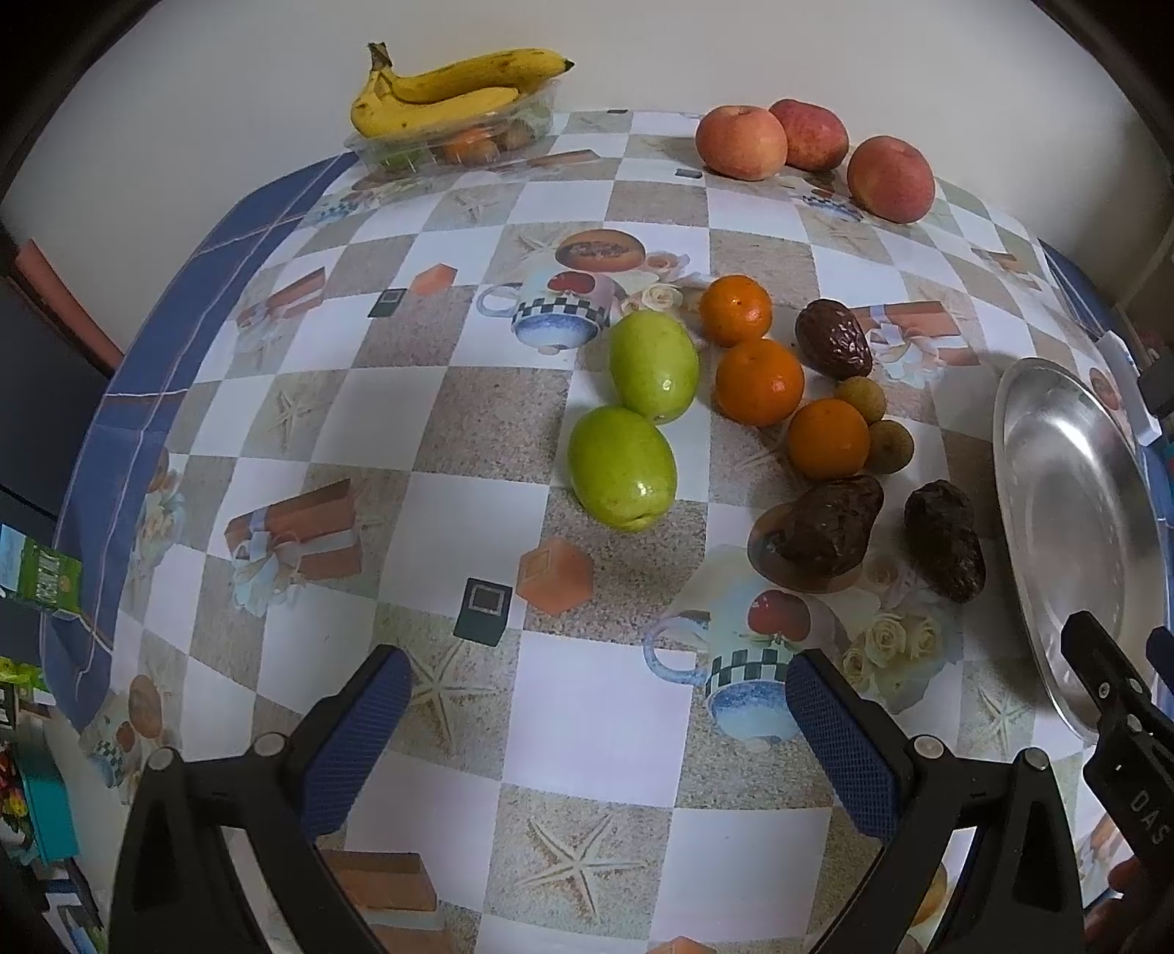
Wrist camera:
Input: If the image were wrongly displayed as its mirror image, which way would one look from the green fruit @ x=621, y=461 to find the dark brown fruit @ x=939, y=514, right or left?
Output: left
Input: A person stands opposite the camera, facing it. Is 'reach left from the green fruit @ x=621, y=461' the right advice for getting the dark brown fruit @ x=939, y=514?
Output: yes
